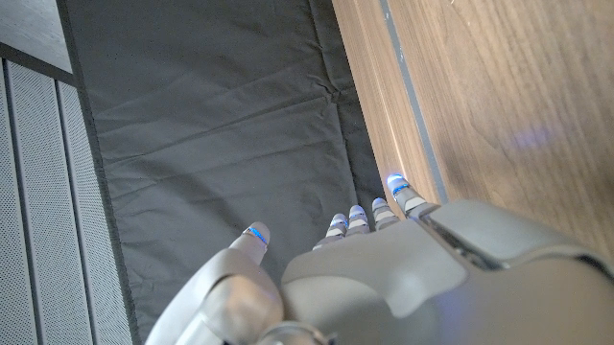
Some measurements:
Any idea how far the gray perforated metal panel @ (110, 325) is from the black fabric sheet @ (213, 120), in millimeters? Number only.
1356
